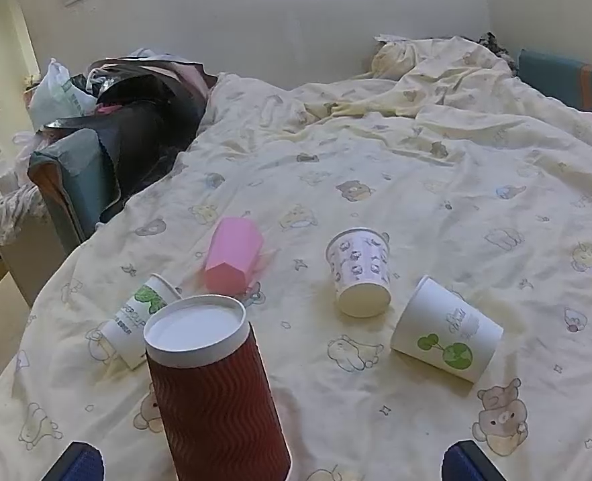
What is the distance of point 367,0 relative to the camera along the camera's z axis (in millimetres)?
1589

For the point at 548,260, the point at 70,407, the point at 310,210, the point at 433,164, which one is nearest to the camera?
the point at 70,407

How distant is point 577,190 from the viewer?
579mm

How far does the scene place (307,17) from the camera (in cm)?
161.7

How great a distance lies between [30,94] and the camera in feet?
10.518

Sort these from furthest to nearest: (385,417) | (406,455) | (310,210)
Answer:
(310,210) > (385,417) > (406,455)

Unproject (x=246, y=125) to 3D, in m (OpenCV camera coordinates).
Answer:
(-0.132, -0.324, 1.123)

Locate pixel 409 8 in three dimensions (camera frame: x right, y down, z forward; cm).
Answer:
(50.8, -106.7, 160.1)

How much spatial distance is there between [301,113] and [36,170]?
882mm

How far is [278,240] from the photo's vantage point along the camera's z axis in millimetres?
568

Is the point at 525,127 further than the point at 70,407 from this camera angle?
Yes

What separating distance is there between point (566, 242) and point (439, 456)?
35.4 centimetres

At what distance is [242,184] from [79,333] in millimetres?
427

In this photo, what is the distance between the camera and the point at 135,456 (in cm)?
27.6

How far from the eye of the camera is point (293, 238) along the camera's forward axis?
1.859 ft

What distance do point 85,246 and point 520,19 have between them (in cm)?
180.2

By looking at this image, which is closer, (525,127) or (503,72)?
(525,127)

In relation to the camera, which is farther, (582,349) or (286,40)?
(286,40)

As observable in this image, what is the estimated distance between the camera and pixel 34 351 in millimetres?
370

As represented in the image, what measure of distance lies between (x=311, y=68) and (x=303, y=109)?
1.603 feet

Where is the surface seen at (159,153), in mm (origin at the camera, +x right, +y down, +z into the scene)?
(-388, -266, 1145)

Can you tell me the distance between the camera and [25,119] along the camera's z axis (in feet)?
10.099

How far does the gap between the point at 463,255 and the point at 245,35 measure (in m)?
1.537
